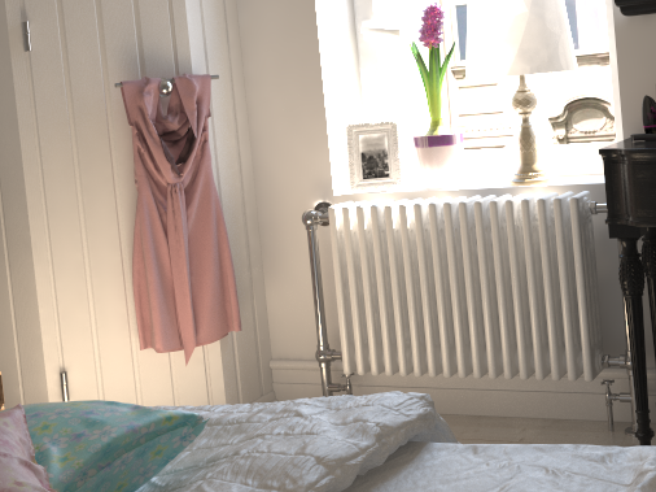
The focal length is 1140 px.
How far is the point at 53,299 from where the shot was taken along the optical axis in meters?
3.46

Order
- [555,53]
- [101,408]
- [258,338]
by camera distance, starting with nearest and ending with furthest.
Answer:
[101,408] < [555,53] < [258,338]

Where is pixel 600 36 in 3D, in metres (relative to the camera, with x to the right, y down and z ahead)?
(0.83, -0.64, 3.41)

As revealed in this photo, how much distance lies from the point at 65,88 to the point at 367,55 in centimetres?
99

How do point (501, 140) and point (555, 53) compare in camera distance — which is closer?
point (555, 53)

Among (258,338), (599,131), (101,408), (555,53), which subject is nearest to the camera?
(101,408)

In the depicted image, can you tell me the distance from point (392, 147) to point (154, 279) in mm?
841

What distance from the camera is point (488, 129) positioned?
3.64 metres

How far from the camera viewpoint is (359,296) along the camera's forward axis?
11.6 feet

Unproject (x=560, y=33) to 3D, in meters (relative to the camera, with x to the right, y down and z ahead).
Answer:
(0.68, -0.62, 3.25)

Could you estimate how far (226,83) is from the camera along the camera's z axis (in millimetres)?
3652

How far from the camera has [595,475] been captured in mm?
1604

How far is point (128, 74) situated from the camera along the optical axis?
3.44m

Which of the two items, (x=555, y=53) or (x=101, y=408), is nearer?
(x=101, y=408)

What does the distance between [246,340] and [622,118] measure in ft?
4.58

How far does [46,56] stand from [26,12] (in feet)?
0.45

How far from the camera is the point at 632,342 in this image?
2948 mm

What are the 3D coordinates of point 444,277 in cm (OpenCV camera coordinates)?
(34, 9, 339)

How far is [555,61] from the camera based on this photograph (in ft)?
10.6

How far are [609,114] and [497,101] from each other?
1.21 feet

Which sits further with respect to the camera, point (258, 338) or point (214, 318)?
point (258, 338)

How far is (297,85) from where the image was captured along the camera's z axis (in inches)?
144

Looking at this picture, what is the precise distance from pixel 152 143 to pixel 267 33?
1.86ft
